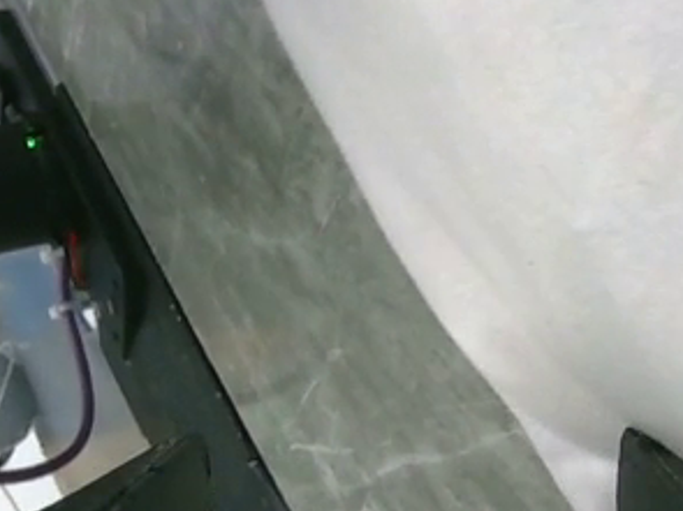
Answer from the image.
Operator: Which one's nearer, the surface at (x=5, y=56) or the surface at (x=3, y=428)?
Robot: the surface at (x=5, y=56)
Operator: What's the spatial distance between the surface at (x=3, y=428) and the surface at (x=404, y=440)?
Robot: 71.4 cm
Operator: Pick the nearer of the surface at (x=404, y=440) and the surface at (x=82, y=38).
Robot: the surface at (x=404, y=440)
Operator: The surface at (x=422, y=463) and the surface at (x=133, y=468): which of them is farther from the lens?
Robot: the surface at (x=422, y=463)
